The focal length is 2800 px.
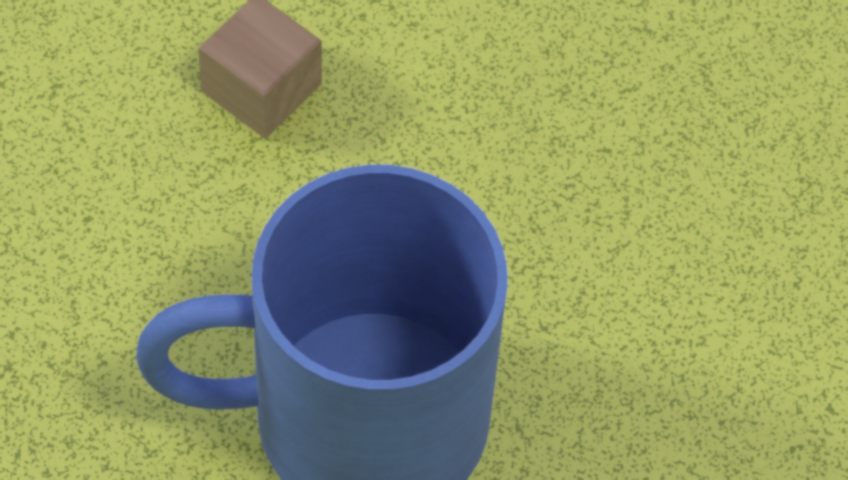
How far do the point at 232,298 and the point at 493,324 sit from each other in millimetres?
80

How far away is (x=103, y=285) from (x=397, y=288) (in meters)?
0.10

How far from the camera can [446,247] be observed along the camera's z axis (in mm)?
877

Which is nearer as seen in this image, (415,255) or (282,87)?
(415,255)

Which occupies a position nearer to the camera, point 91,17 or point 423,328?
point 423,328

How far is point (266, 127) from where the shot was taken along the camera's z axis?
37.82 inches

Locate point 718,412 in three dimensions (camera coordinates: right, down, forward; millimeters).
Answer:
(97, 57, 922)

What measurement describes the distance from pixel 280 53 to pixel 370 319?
97 mm

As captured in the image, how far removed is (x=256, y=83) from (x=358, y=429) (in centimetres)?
15.5

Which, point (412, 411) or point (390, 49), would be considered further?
point (390, 49)

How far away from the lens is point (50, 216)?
0.95 metres

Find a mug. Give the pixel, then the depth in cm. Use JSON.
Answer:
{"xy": [363, 313], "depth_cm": 93.1}

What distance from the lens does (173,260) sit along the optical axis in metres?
0.94

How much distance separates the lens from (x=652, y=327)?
93.7 centimetres

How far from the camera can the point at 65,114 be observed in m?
0.97

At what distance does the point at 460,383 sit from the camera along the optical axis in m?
0.83

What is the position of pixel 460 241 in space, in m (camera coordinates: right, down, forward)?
(0.011, 0.000, 0.866)

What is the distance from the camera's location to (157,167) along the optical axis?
961mm
